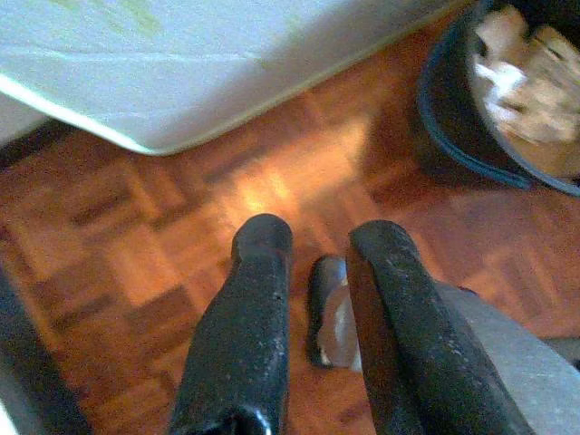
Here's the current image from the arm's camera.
Tell me the distance from the camera to point [491, 241]. Answer in a sentence.
Answer: The distance from the camera to point [491, 241] comes out to 64 cm.
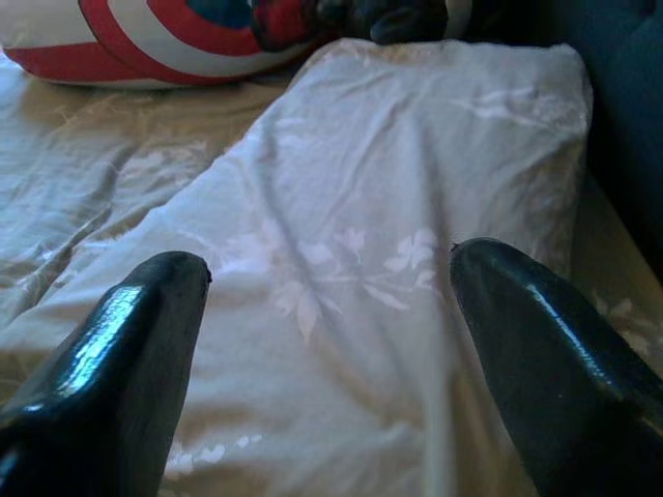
Tell me the distance from the camera to point [282, 226]. Answer in a sentence.
Answer: The distance from the camera to point [282, 226] comes out to 34 cm.
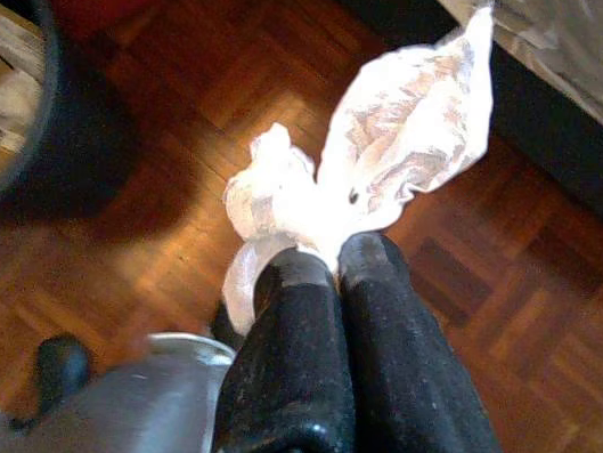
Tell me the distance from the camera to the crumpled white tissue at [399, 144]. Answer in a sentence.
Answer: The distance from the camera to the crumpled white tissue at [399, 144] comes out to 11 cm.
